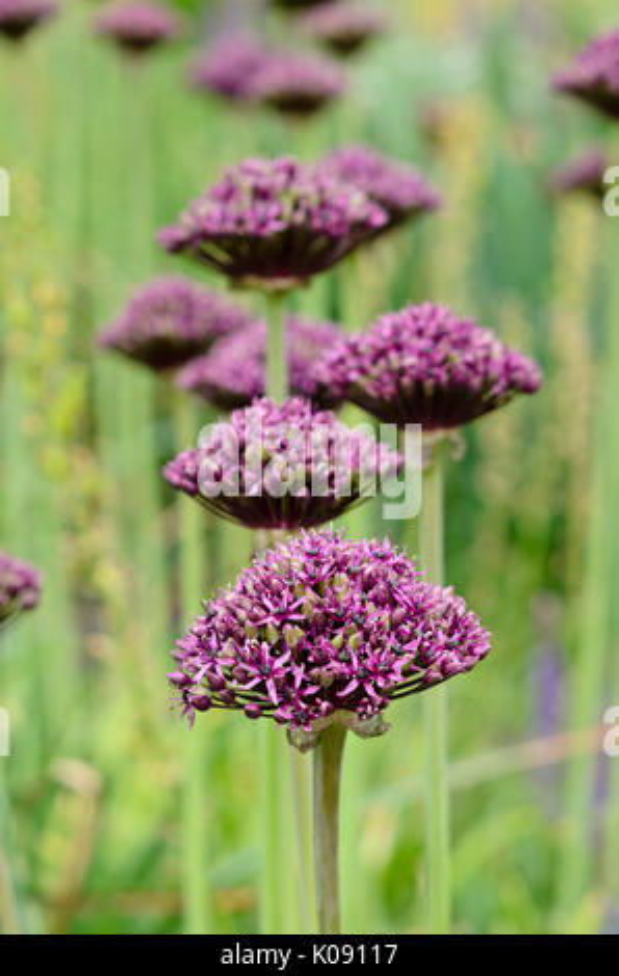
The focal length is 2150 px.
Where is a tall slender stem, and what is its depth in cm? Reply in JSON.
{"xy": [435, 717], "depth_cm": 55.6}
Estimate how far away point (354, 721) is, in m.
0.470
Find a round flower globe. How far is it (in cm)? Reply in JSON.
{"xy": [327, 636], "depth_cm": 46.8}
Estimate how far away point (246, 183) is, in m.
0.610
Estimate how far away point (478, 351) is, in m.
0.572
